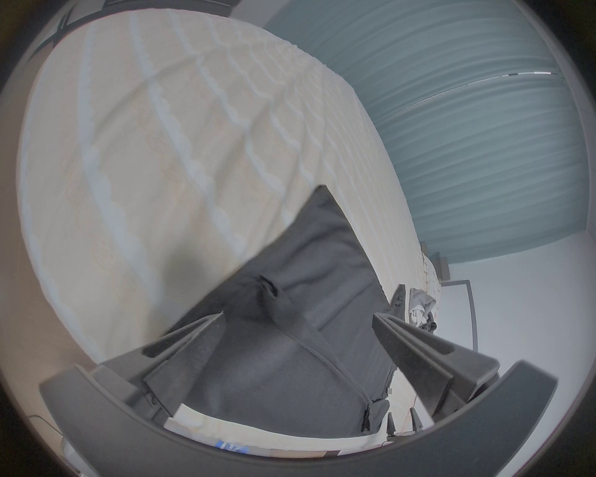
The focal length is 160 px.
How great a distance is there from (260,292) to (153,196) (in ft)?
0.387

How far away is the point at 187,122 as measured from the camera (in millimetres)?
117

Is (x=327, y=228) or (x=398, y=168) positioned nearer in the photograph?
(x=327, y=228)

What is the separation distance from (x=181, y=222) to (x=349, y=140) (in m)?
0.475

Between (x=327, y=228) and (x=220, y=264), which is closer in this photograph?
(x=220, y=264)

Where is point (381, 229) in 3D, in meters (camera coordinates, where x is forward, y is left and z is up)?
(0.440, -0.246, 0.026)

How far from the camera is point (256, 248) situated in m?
0.152

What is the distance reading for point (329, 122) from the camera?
0.347 m

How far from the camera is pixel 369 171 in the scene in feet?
1.579

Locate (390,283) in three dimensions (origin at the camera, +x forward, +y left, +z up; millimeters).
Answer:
(428, -276, -134)

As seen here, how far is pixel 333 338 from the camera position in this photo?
0.199 m

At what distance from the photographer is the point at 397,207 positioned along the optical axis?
2.415 ft

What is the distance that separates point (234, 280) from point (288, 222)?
9.3cm

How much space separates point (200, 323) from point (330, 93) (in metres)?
0.684

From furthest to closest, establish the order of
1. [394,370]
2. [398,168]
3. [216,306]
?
[398,168]
[394,370]
[216,306]

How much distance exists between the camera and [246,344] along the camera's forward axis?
0.116 meters

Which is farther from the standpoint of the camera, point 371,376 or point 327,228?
point 371,376

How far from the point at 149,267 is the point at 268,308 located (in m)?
0.101

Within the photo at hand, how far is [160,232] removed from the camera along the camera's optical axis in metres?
0.096

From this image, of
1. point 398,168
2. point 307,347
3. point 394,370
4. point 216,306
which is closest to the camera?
point 216,306

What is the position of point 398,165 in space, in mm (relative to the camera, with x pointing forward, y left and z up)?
(1254, -927, 672)

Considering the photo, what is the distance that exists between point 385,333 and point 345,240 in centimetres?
19.7

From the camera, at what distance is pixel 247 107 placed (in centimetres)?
17.1
